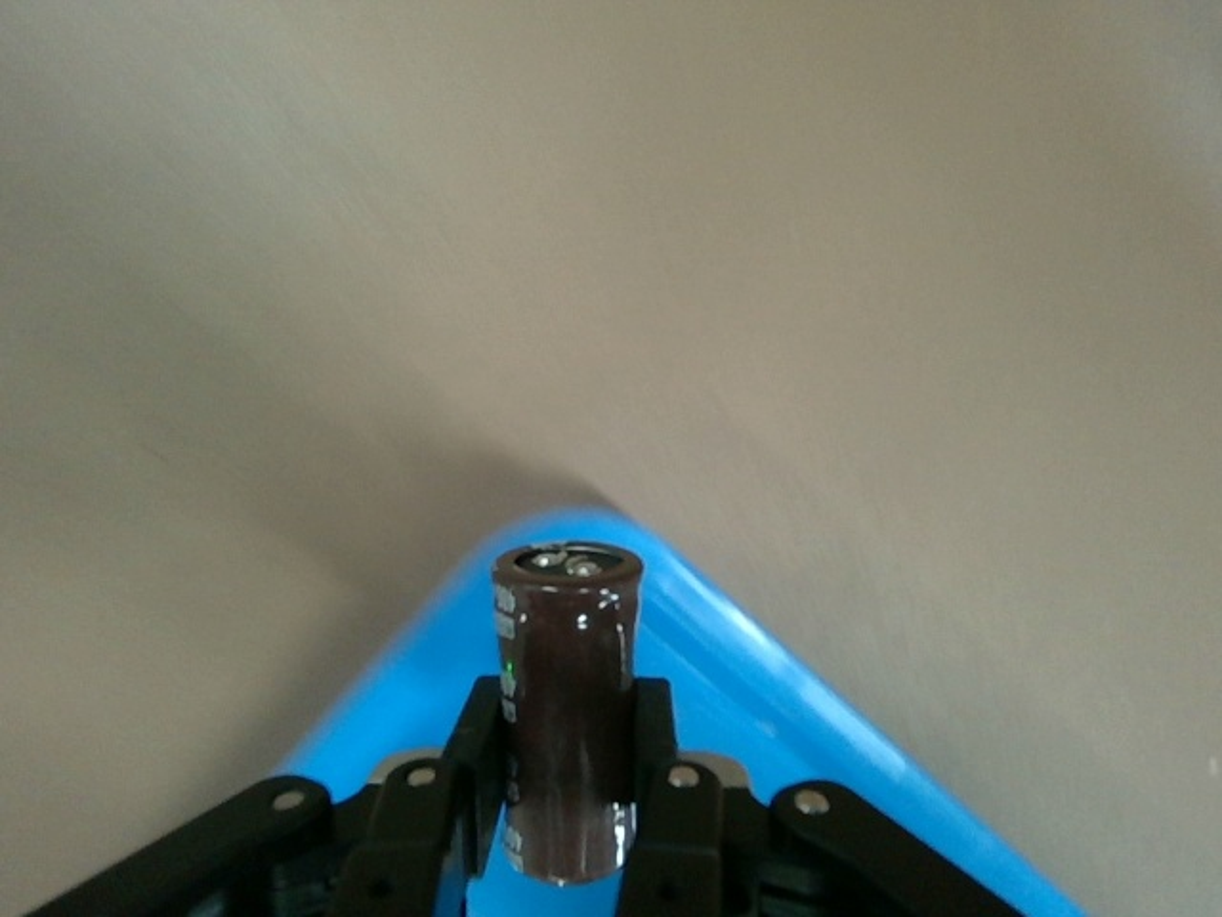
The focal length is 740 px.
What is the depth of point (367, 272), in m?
0.208
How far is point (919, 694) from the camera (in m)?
0.241
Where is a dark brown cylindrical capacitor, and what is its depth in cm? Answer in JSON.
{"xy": [566, 597], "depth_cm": 13.7}
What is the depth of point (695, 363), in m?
0.221
